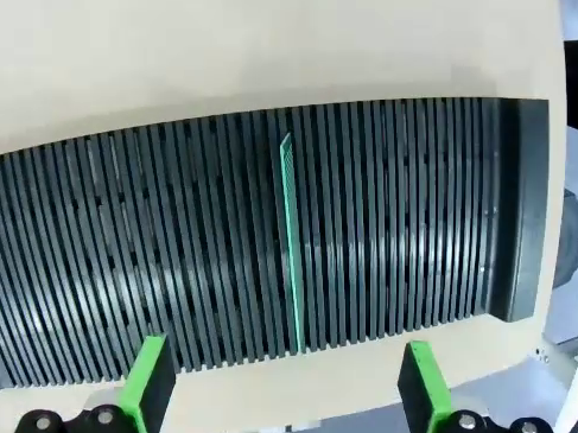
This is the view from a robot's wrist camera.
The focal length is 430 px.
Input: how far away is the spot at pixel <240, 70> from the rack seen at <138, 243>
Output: Approximately 132 mm
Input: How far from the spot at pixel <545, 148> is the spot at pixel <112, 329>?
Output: Approximately 342 mm
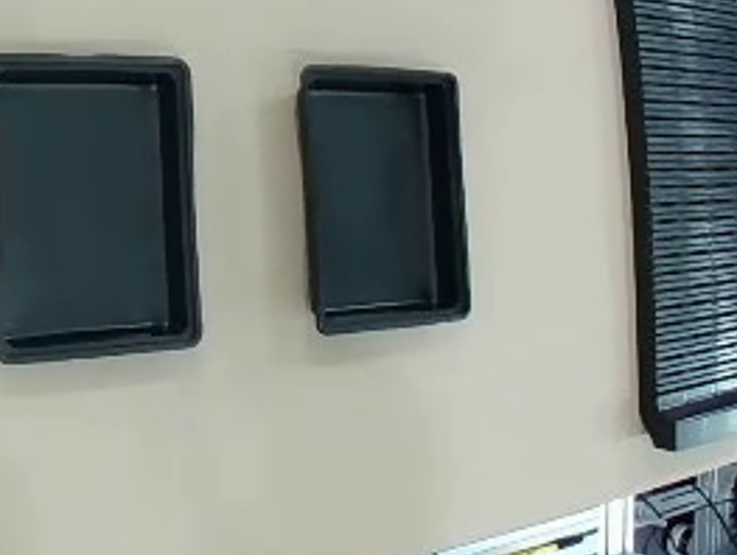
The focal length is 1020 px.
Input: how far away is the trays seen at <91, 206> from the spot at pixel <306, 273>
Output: Approximately 168 mm
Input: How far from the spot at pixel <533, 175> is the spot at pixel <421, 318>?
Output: Approximately 183 mm
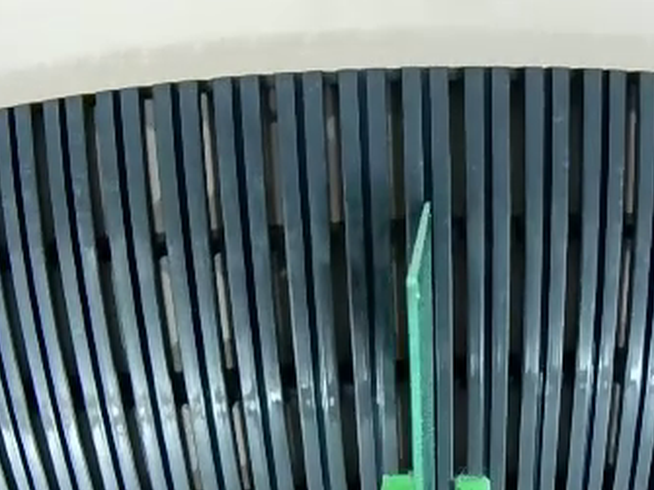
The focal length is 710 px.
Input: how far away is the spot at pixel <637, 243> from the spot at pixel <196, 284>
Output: Approximately 121 mm
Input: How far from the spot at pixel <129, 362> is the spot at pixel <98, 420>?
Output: Approximately 22 mm
